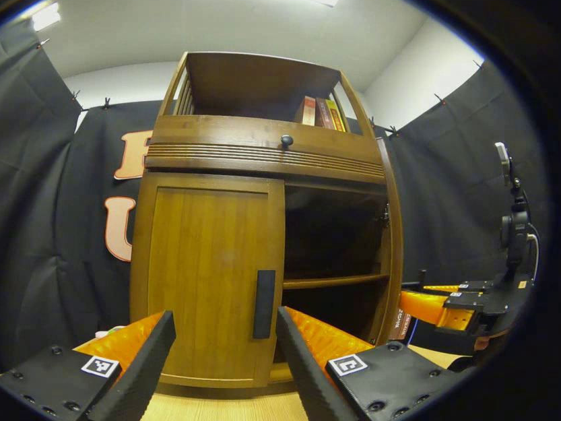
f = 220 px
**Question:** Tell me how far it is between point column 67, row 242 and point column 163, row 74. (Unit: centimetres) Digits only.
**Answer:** 201.4

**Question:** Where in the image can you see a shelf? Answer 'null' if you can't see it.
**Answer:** column 335, row 280

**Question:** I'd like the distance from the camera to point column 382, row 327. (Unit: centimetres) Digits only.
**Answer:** 40.8

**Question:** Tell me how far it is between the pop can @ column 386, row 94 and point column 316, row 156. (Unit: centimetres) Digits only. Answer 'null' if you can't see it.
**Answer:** null

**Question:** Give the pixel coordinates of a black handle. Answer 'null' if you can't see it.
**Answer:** column 264, row 304

